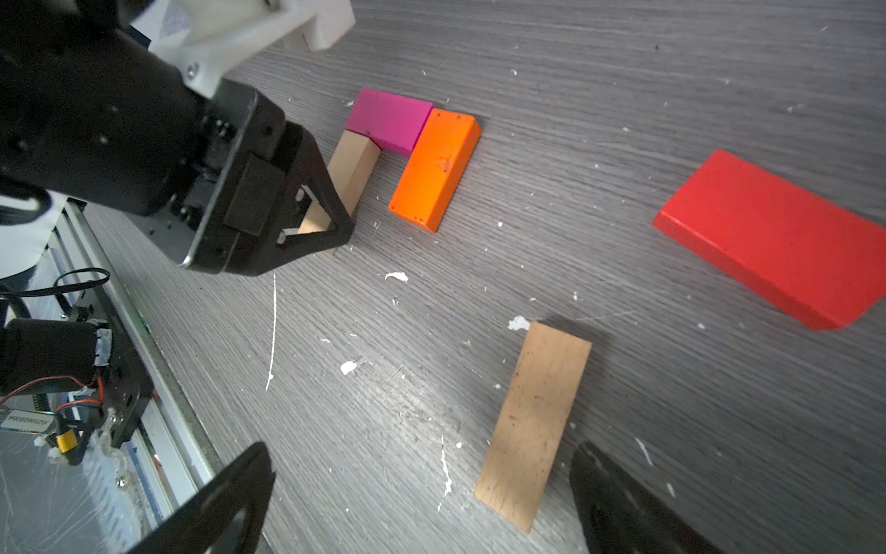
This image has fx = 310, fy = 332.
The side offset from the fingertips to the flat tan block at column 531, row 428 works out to four centimetres to the right.
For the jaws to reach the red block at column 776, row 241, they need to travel twelve centimetres to the right, five centimetres up and four centimetres forward.
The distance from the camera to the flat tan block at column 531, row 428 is thirteen centimetres.
